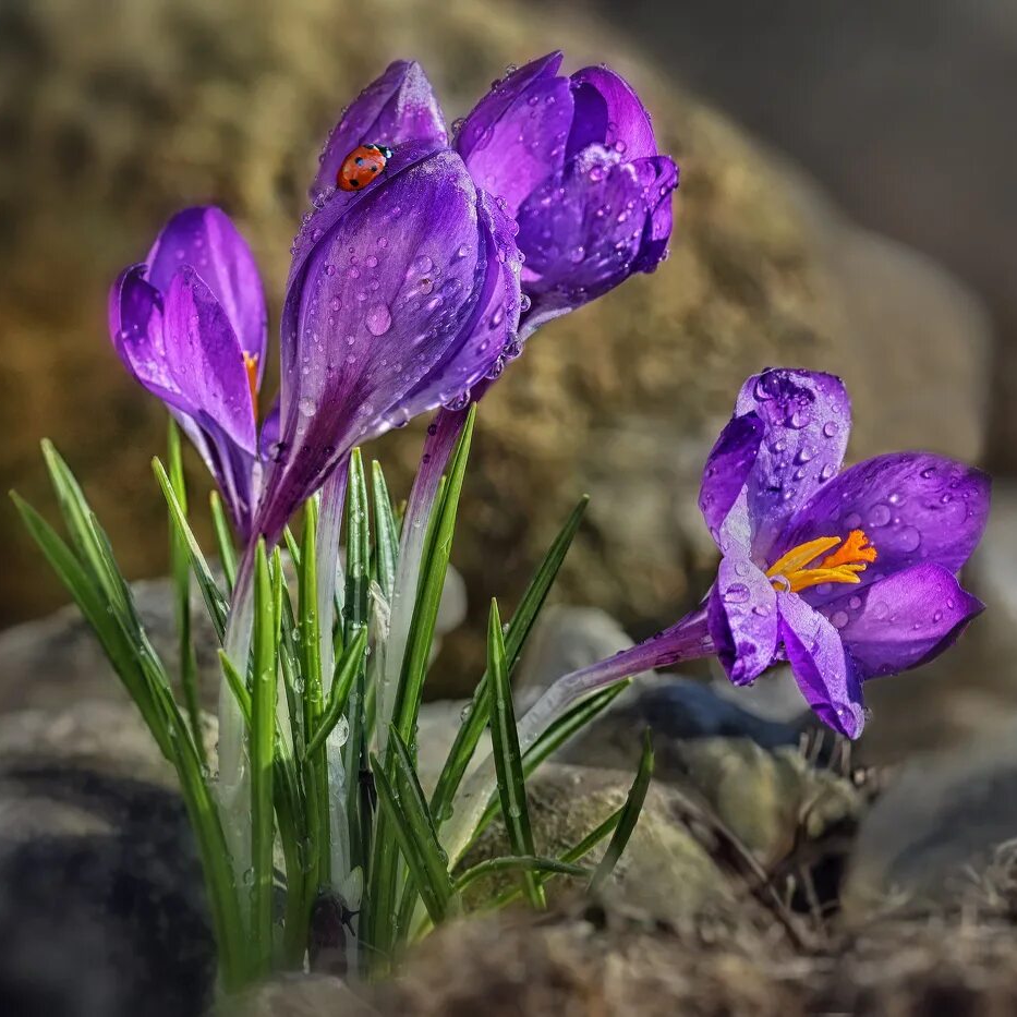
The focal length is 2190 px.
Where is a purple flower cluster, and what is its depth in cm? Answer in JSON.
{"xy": [394, 274], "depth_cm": 22.9}
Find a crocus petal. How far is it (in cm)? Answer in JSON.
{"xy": [373, 319], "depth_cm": 23.1}
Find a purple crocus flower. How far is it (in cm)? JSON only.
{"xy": [813, 558], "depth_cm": 25.1}
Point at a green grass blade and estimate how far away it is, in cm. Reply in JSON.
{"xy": [263, 754], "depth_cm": 25.1}
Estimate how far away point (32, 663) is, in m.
0.373
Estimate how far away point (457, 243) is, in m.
0.228
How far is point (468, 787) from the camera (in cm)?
26.6
